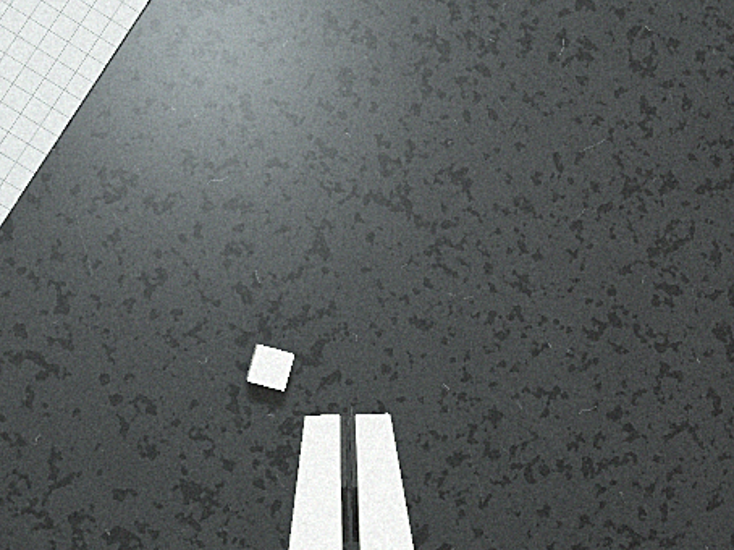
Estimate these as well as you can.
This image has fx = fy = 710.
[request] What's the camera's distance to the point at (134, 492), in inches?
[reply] Roughly 16.5 inches.
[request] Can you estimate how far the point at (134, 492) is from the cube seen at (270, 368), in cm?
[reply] Roughly 11.3 centimetres.
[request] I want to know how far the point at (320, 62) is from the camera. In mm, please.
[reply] Roughly 463 millimetres.
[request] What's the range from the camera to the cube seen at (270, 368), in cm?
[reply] Roughly 41.8 centimetres.
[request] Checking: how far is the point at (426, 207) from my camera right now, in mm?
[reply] Roughly 469 millimetres.
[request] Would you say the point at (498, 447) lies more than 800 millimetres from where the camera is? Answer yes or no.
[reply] No.
